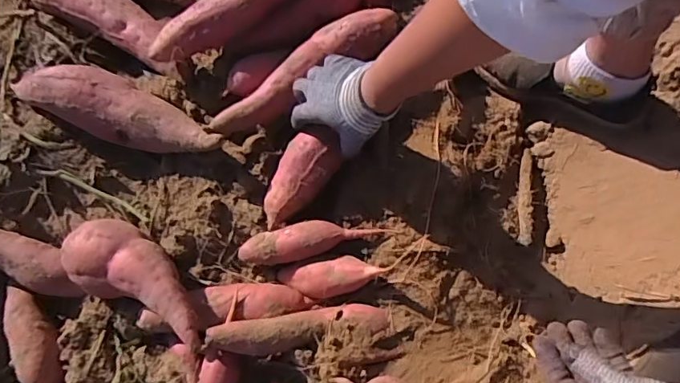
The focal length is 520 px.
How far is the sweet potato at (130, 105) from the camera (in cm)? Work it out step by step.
Edge pixels: (33, 69), (205, 152)
Physical size ≈ 23.0 cm
Apparent size = √((205 - 33)² + (152 - 69)²) = 191 px
Distance from the camera = focal length × physical size / apparent size = 520 × 23.0 / 191 = 62.6 cm
